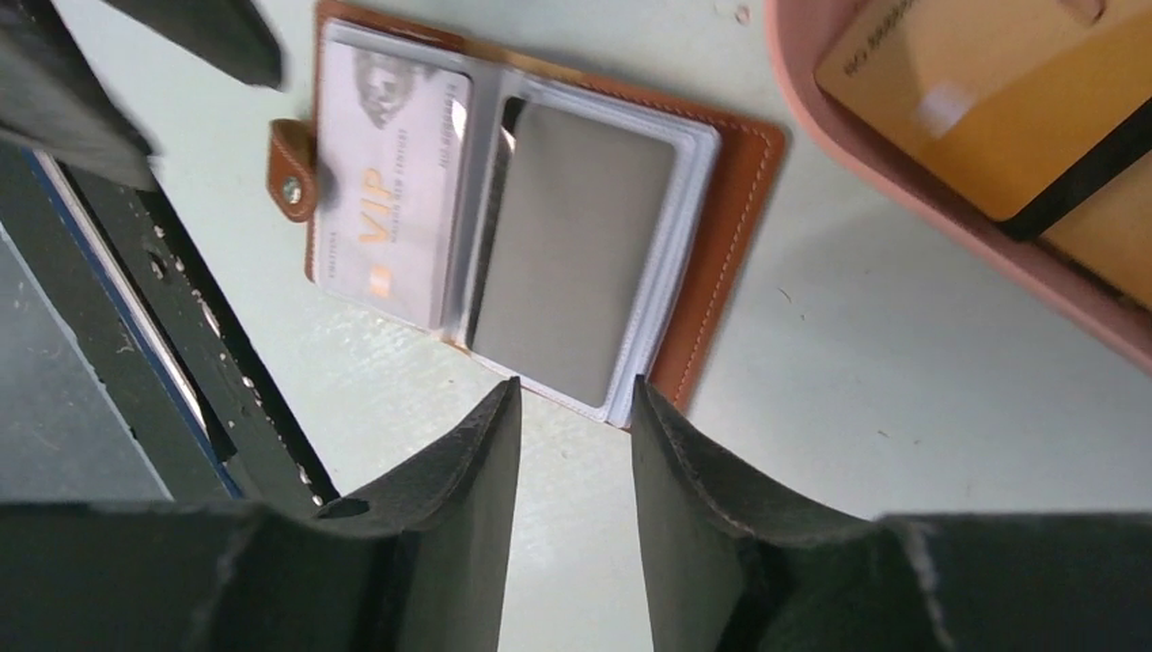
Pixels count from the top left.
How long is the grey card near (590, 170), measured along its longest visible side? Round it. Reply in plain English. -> It measures roughly 3 inches.
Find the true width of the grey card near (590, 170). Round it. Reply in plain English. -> roughly 2 inches
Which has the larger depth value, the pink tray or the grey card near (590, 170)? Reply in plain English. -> The grey card is further away.
